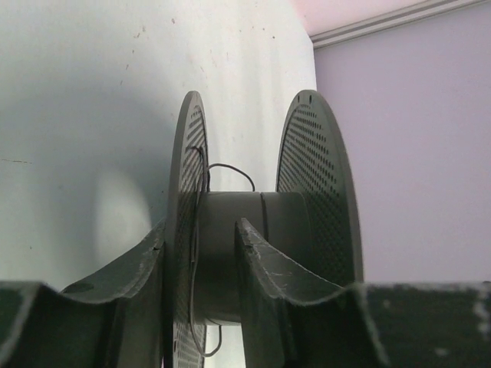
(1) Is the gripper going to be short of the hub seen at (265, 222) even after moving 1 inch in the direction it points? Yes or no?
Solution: no
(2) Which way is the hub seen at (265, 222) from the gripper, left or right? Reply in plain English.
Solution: right
